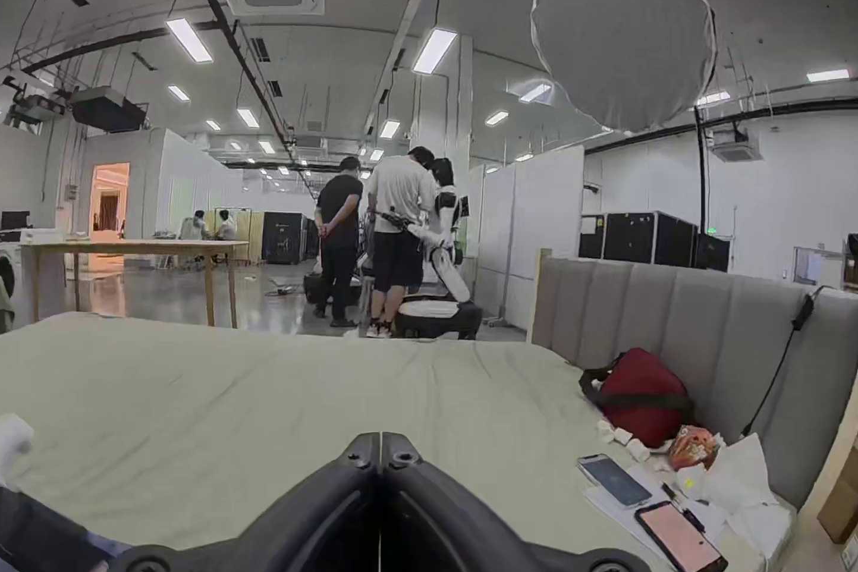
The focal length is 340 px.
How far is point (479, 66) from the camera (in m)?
5.926
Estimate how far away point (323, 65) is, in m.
6.357
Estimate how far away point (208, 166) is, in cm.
729.5
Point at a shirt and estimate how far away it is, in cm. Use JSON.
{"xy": [404, 189], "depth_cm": 257.8}
